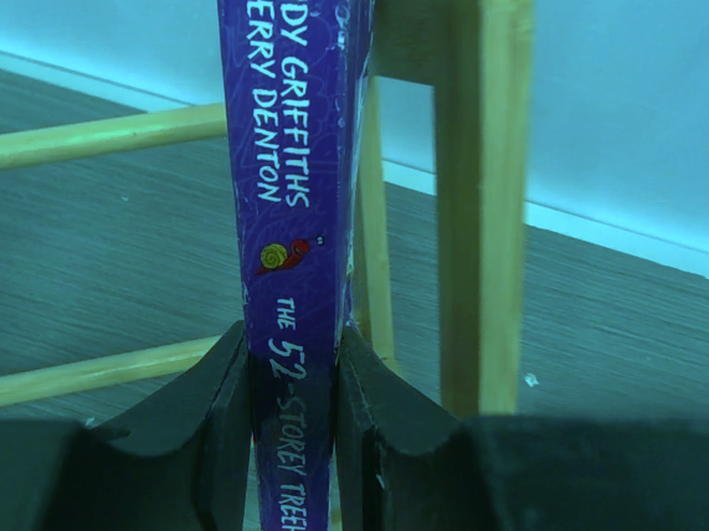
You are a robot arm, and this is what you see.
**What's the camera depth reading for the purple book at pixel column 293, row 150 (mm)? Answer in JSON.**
{"value_mm": 85}

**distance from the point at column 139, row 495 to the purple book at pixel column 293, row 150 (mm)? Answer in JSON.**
{"value_mm": 55}

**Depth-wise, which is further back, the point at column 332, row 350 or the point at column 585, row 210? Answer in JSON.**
{"value": "point at column 585, row 210"}

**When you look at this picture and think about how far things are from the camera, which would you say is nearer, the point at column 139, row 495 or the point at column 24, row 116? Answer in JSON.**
{"value": "point at column 139, row 495"}

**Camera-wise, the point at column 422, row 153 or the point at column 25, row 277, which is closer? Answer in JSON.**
{"value": "point at column 25, row 277"}

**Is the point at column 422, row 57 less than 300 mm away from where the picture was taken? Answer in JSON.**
{"value": true}

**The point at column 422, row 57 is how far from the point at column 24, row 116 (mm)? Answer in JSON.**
{"value_mm": 341}

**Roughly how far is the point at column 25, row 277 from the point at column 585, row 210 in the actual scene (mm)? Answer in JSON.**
{"value_mm": 378}

